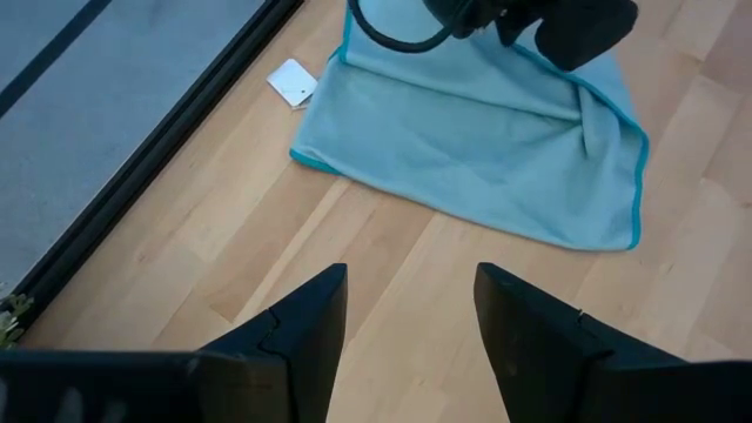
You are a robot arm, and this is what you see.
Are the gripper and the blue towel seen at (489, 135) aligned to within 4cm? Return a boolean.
false

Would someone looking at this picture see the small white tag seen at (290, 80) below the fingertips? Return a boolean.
false

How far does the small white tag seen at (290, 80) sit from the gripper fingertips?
around 32.4cm

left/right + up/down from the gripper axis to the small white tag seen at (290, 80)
left by 9.9cm and up by 5.3cm

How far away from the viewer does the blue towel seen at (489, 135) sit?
around 35.8cm

